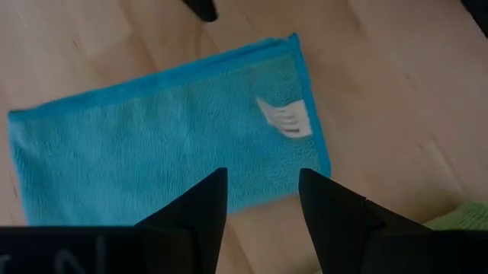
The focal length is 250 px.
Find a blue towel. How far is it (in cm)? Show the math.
Position in the image: (116, 145)
Opposite edges: (21, 190), (314, 107)
Size in the image = √((314 - 21)² + (190 - 107)²) = 305 px
Actual size ≈ 23.6 cm
Depth = focal length · actual size / size in the image = 250 · 23.6 / 305 = 19.3 cm
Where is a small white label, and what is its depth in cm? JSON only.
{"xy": [287, 117], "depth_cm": 17.2}
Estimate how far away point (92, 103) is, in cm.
19.2
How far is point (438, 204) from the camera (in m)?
0.156
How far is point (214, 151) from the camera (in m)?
0.177
